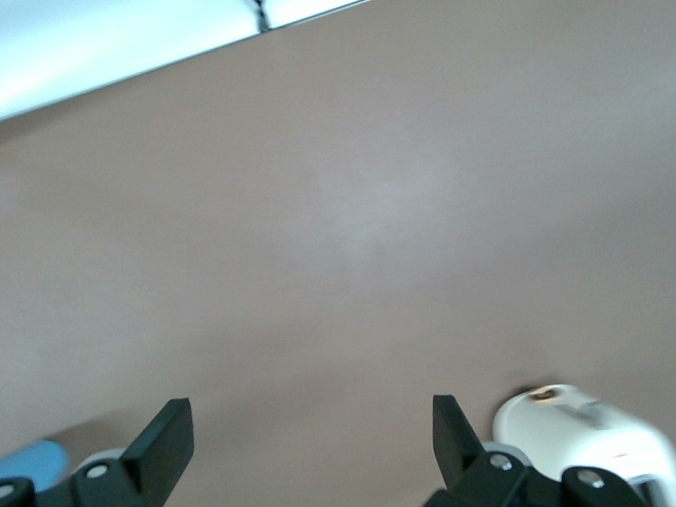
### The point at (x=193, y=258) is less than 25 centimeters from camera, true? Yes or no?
no

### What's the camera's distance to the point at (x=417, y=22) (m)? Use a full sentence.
From the lens, the point at (x=417, y=22) is about 0.588 meters away.

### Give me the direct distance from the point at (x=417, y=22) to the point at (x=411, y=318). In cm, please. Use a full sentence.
distance from the point at (x=417, y=22) to the point at (x=411, y=318) is roughly 42.7 centimeters

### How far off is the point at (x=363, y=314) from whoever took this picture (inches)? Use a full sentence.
The point at (x=363, y=314) appears at a camera distance of 22.6 inches.

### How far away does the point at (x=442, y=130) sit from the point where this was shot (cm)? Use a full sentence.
The depth of the point at (x=442, y=130) is 59.1 centimeters.

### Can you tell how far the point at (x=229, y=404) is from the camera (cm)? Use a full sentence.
The point at (x=229, y=404) sits 55.6 centimeters from the camera.

